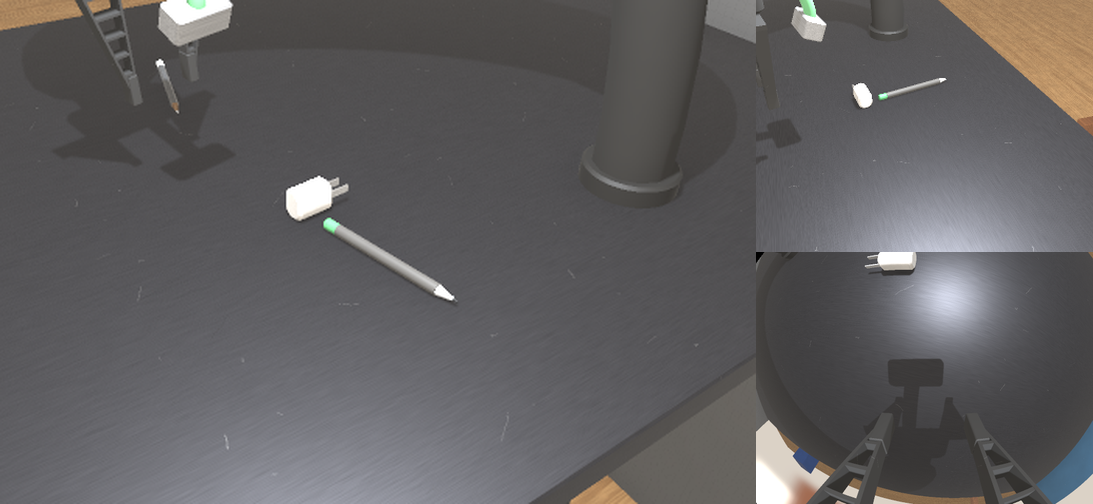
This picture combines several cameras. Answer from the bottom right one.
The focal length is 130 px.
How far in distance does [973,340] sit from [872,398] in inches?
5.90

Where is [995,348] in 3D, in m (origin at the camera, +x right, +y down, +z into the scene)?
(0.083, -0.036, 0.136)

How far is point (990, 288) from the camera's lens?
11.2 centimetres

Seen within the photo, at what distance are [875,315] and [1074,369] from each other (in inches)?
13.27

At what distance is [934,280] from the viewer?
4.55 inches

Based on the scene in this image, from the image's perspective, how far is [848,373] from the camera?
16.3cm

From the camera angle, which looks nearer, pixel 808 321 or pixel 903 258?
pixel 903 258

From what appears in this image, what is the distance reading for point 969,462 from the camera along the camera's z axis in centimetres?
21.5

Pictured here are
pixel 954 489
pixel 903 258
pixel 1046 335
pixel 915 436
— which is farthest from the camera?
pixel 954 489

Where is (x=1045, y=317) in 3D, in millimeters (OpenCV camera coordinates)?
(163, -86, 111)

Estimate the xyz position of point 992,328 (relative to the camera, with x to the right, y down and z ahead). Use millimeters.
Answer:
(76, -58, 129)

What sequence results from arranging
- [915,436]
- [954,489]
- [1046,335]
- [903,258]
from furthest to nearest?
[954,489]
[915,436]
[1046,335]
[903,258]

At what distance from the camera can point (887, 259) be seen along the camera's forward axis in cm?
8.8

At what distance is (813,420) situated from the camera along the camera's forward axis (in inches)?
8.34

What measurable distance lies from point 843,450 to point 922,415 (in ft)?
0.778

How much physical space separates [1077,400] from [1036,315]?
0.248 metres

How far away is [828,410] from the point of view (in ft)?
0.635

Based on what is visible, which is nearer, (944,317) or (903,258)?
(903,258)

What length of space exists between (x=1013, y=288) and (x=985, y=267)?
42 mm

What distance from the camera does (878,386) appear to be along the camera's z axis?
0.544ft

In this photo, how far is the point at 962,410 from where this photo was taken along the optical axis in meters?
0.170

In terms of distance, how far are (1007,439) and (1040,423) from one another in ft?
0.255

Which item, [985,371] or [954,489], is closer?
[985,371]
